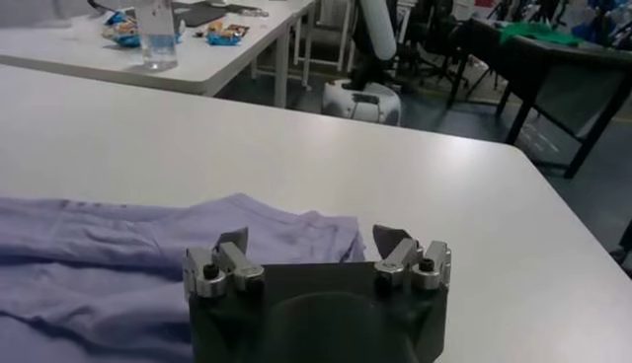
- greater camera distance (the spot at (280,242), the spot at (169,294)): the spot at (280,242)
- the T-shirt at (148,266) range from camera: 0.280 m
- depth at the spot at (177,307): 0.234 m
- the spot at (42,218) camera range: 0.303 m
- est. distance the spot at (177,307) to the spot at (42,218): 0.182 m
